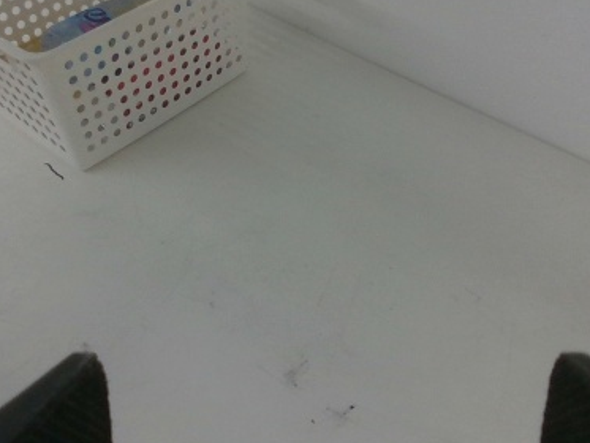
**Question:** Is the dustbin near (146, 75) more distant from the camera than 28 centimetres? Format: JSON
**Answer:** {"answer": true}

**Question:** Work out how far point (200, 64) is from the dustbin near (146, 75). In cm, please. Format: JSON
**Answer:** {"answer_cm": 7.2}

**Question:** Which object, point (35, 22) or point (133, 389), has more distance to the camera? Format: JSON
**Answer:** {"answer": "point (35, 22)"}

**Question:** Which is the closer of the two, point (279, 0) or point (468, 223)? Format: JSON
**Answer:** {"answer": "point (468, 223)"}

**Question:** how far away is point (209, 208) from the camera in this shot
In cm, please. Format: JSON
**Answer:** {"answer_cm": 66.2}

**Question:** Can you tell how far point (200, 64) is from the camera? In cm, please. Format: JSON
**Answer:** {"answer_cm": 73.3}

